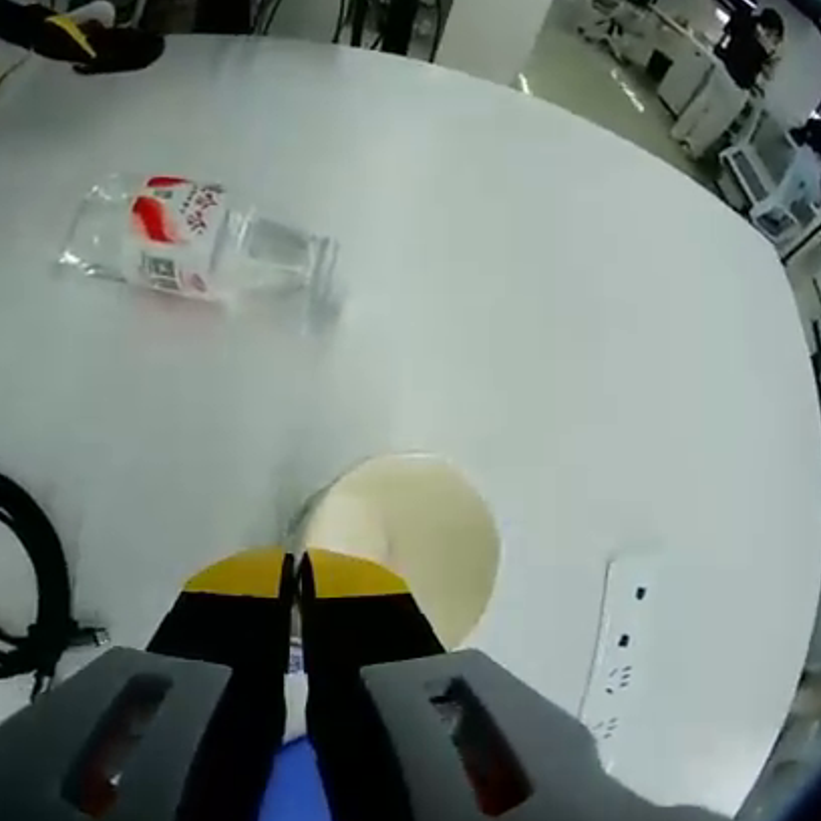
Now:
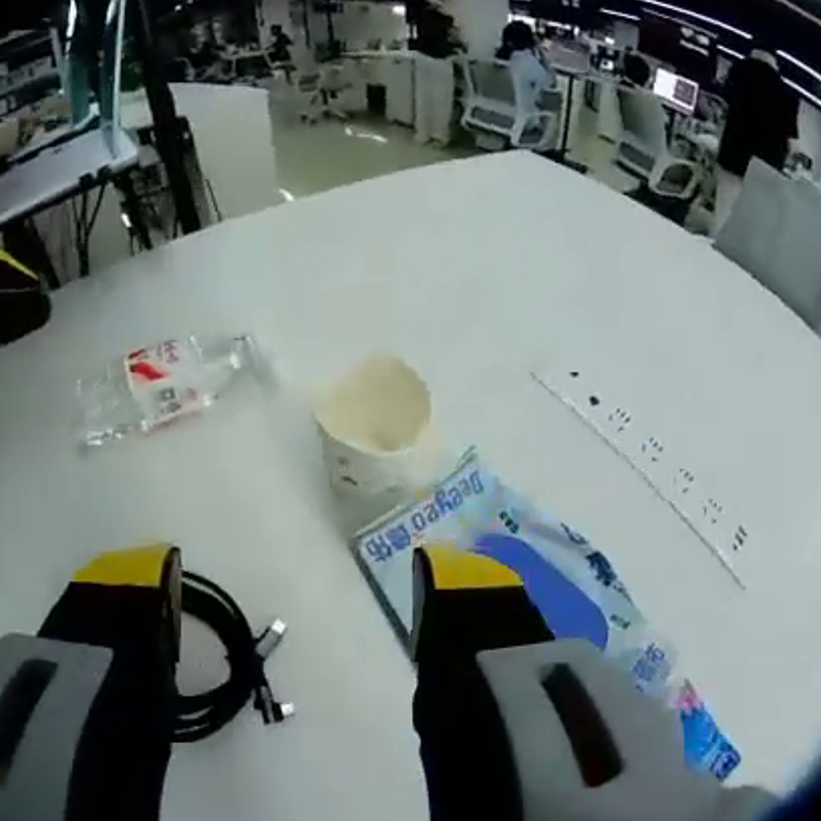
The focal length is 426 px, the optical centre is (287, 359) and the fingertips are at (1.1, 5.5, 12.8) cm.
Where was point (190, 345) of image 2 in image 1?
[230, 222]
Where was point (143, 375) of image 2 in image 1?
[145, 223]
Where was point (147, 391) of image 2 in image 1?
[140, 248]
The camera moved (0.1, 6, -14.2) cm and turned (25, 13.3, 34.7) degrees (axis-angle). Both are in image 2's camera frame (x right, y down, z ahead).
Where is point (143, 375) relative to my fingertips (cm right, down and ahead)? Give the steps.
Same point in image 1: (145, 223)
Lens distortion: small
Corrected for the turn = (145, 223) rotated by (-25, -13.3, -34.7) degrees = (25, 549)
Shift in y = 549 - 375 = 174 px
Pixels from centre = 549 - 359 = 190 px
Depth = (focal length × move down - pixels from centre × move ahead) / shift = (426 × 6 - 190 × (-14.2)) / 174 = (2556 - (-2698)) / 174 = 5254 / 174 = 30.2 cm
Right of the camera ≈ -10.6 cm
Down from the camera ≈ 1.2 cm
Offset = (right, down, depth) - fingertips = (-10.6, 1.2, 30.2) - (1.1, 5.5, 12.8) = (-11.7, -4.3, 17.4) cm
Would the fingertips close on that exact spot? no
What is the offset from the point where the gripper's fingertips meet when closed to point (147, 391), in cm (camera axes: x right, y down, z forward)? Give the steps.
Same point in image 1: (140, 248)
Lens distortion: small
Corrected for the turn = (140, 248) rotated by (-25, -13.3, -34.7) degrees = (30, 579)
Shift in y = 579 - 391 = 188 px
Pixels from centre = 579 - 359 = 220 px
Depth = (focal length × move down - pixels from centre × move ahead) / shift = (426 × 6 - 220 × (-14.2)) / 188 = (2556 - (-3124)) / 188 = 5680 / 188 = 30.2 cm
Right of the camera ≈ -10.3 cm
Down from the camera ≈ 2.4 cm
Offset = (right, down, depth) - fingertips = (-10.3, 2.4, 30.2) - (1.1, 5.5, 12.8) = (-11.4, -3.1, 17.4) cm
Would the fingertips close on that exact spot? no
